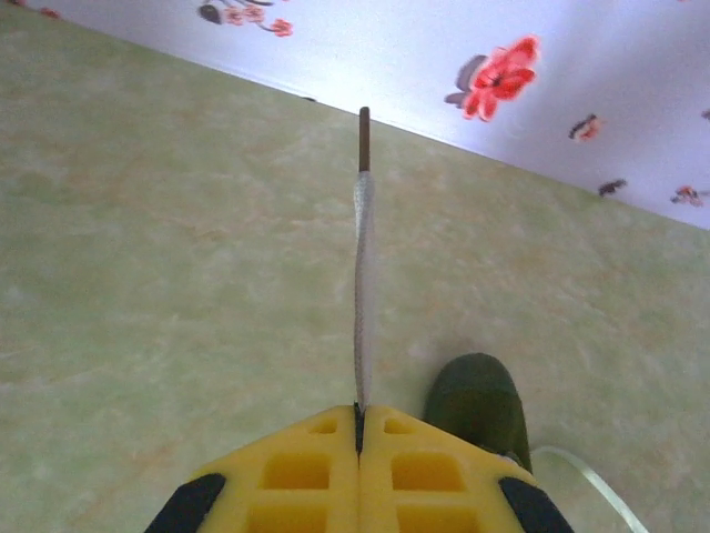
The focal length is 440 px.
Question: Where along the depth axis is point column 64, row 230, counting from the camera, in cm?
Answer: approx. 36.4cm

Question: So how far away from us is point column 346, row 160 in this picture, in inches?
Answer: approx. 20.6in

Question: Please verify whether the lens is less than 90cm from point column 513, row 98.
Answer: yep

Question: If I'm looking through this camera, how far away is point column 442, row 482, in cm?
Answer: approx. 7.2cm

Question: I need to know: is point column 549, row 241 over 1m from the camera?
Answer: nope

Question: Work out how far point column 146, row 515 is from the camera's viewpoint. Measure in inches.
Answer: approx. 11.7in

